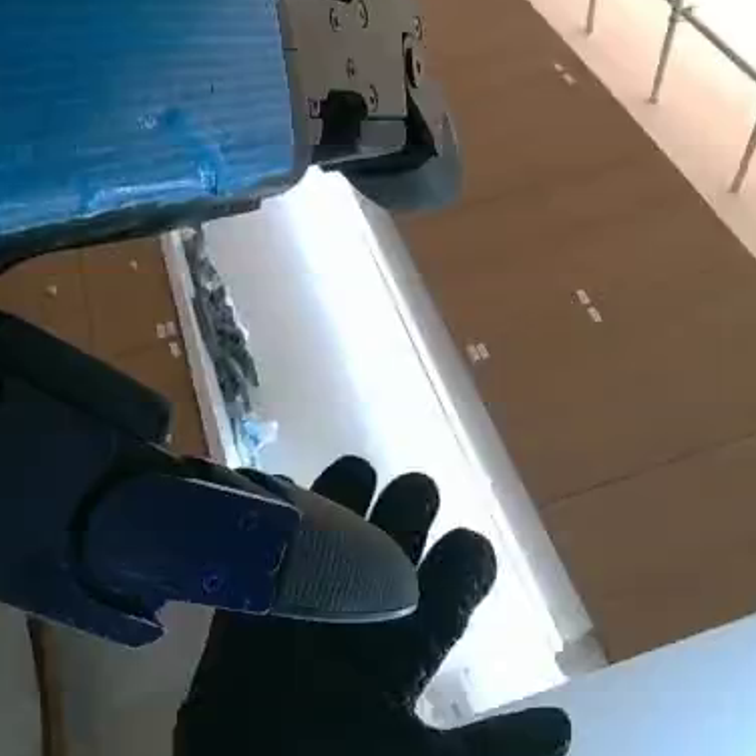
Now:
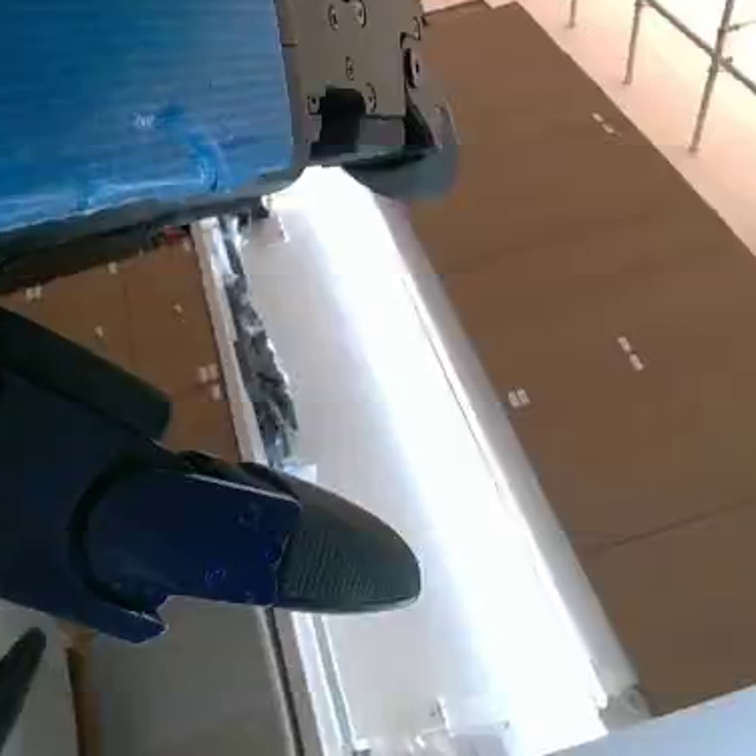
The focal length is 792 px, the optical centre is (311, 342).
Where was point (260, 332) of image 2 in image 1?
[218, 288]
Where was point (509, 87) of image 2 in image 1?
[470, 35]
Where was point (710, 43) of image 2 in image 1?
out of view
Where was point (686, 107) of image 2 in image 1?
[646, 57]
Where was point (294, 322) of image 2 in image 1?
[254, 277]
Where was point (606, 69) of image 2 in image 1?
[567, 18]
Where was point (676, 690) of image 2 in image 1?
[634, 636]
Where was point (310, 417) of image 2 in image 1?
[270, 373]
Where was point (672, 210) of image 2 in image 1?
[631, 161]
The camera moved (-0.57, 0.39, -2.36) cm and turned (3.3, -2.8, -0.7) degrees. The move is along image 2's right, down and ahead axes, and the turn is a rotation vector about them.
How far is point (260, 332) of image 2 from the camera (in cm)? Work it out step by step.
In image 1: (218, 288)
Lens distortion: small
Without the rotation = (218, 288) rotated by (-3.3, 2.8, 0.7) degrees = (258, 333)
Parallax in x = 258 - 260 = -2 px, too small to triangulate
Depth by eye ≈ 292.1 cm
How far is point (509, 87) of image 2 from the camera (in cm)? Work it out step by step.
In image 1: (470, 35)
Lens distortion: small
Without the rotation = (470, 35) rotated by (-3.3, 2.8, 0.7) degrees = (510, 85)
Parallax in y = 85 - 87 = -2 px, too small to triangulate
Depth by eye ≈ 281.3 cm
